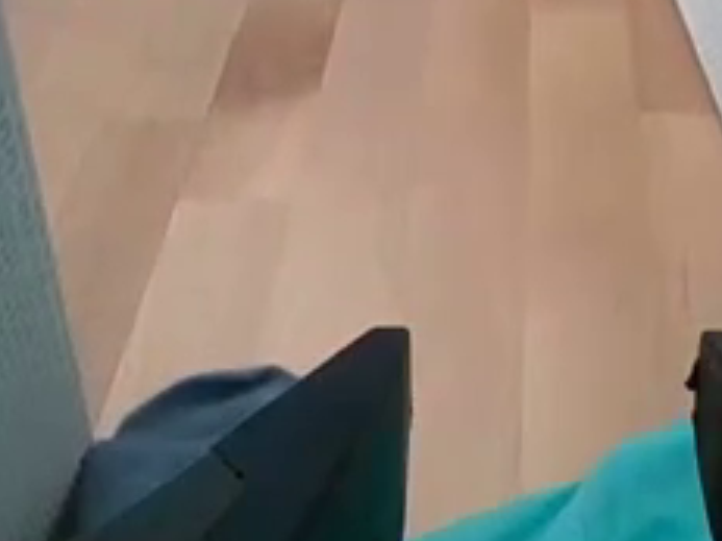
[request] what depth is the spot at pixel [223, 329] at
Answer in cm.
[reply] 37.0 cm.
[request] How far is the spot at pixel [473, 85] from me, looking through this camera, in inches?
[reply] 17.6 in.
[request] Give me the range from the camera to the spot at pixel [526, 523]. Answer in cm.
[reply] 29.7 cm.
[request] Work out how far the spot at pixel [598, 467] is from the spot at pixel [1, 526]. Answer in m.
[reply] 0.164 m.
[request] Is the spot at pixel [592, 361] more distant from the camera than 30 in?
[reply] No.
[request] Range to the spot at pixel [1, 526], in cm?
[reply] 26.0 cm.
